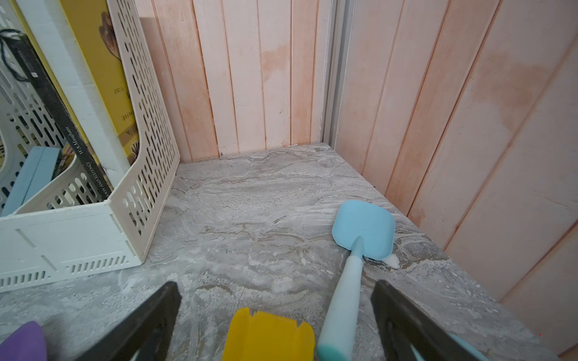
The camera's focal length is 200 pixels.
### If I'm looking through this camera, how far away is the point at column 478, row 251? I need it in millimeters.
248

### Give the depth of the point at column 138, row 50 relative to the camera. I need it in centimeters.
31.4

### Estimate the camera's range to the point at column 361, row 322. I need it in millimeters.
193

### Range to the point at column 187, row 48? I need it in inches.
15.5

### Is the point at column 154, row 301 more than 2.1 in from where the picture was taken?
Yes

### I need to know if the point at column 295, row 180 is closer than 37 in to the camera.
Yes

